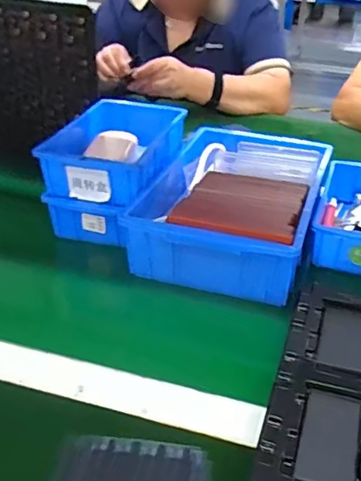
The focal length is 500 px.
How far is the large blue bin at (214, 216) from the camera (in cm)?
67.5
